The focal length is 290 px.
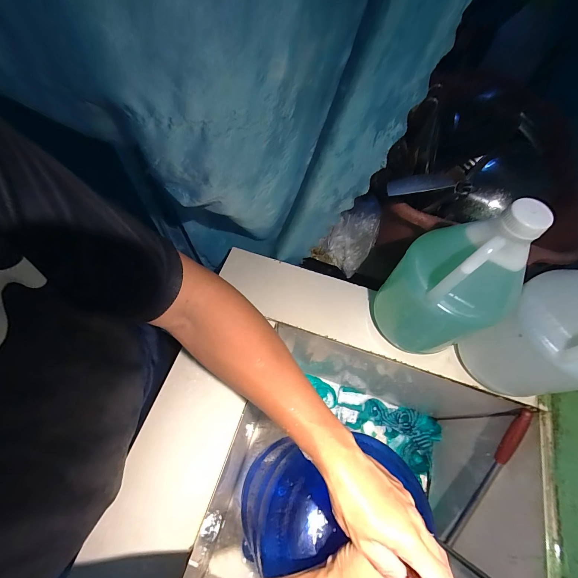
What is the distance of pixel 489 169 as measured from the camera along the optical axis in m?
0.528

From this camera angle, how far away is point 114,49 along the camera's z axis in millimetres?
195

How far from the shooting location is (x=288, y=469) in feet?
1.434

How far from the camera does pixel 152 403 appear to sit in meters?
0.480

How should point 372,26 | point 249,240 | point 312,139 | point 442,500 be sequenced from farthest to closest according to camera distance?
point 442,500
point 249,240
point 312,139
point 372,26

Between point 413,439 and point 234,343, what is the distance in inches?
27.69

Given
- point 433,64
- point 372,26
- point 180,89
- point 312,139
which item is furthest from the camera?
point 312,139

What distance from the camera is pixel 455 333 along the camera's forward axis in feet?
1.377

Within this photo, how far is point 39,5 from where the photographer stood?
0.179 meters

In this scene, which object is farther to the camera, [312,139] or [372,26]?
[312,139]

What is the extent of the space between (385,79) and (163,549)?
2.049 feet

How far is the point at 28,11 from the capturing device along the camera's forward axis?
0.184 metres

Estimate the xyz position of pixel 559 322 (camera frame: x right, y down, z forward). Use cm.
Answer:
(33.1, 4.1, 35.6)

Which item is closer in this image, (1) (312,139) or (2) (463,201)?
(1) (312,139)

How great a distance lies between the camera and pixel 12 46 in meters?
0.210

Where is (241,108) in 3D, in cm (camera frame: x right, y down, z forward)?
(-4.0, -15.3, 24.7)

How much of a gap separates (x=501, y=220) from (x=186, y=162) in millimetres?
328

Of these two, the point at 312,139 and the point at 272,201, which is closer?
the point at 312,139

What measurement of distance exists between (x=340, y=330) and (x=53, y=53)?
0.482 metres

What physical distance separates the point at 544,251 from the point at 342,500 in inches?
19.22

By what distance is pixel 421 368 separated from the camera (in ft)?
1.683

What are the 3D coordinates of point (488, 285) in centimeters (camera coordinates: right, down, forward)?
(23.9, -0.4, 34.8)

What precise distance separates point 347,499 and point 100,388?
0.875 ft
